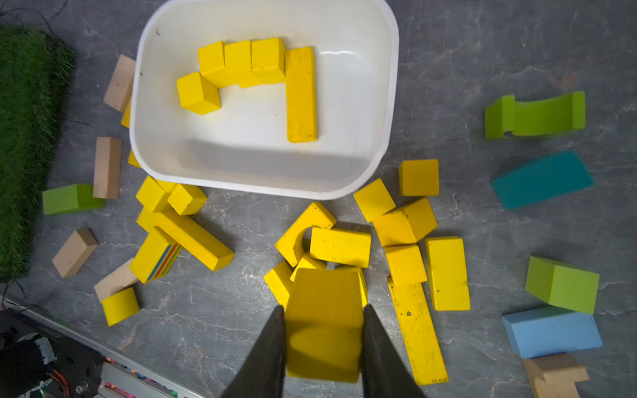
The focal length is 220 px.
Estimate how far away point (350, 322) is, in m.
0.080
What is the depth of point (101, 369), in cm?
30.3
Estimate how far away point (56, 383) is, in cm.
29.1
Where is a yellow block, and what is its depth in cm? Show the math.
Location: (324, 320)
Opposite edges: (284, 318), (363, 326)
Size in pixels = sqrt((363 - 284)^2 + (326 - 318)^2) = 79 px
True size ≈ 2.9 cm
Depth = focal length * true size / size in pixels = 220 * 2.9 / 79 = 8.1 cm
